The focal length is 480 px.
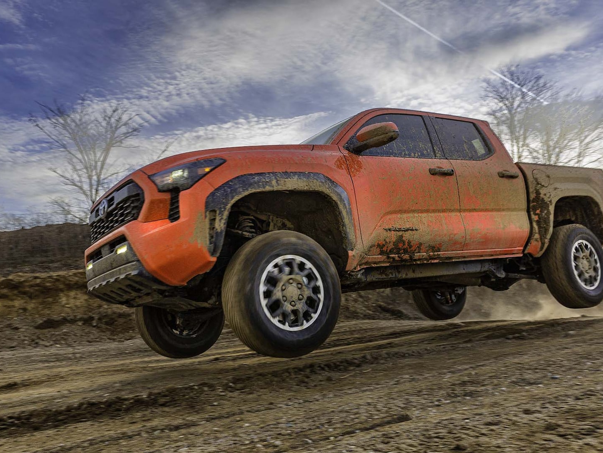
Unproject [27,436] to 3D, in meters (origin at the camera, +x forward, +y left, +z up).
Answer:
(2.07, 1.21, -0.92)

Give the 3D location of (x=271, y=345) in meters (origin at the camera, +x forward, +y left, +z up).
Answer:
(2.92, 0.19, -0.73)

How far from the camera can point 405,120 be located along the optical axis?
445cm

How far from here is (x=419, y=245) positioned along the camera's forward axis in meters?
3.96

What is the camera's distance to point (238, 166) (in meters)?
3.25

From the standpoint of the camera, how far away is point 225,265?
3.50m

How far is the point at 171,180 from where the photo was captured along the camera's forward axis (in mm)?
3134

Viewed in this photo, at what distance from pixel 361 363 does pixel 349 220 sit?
1038 millimetres

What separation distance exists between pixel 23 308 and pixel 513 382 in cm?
884

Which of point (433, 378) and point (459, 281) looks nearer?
point (433, 378)

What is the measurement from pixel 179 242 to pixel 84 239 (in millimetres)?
10869

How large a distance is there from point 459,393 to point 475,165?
284 cm

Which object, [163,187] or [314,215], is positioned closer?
[163,187]

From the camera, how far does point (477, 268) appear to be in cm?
459

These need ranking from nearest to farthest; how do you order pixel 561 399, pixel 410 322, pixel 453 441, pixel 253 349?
pixel 453 441, pixel 561 399, pixel 253 349, pixel 410 322

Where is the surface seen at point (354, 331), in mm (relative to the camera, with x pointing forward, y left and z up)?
(6369, -704, -1397)

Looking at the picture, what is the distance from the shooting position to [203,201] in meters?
3.07

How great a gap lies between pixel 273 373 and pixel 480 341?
2.00 metres

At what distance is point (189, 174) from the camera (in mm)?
3123

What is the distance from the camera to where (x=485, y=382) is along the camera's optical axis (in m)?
2.50

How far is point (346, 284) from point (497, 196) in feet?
5.98

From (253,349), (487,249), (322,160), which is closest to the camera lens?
(253,349)

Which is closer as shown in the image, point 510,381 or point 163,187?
point 510,381
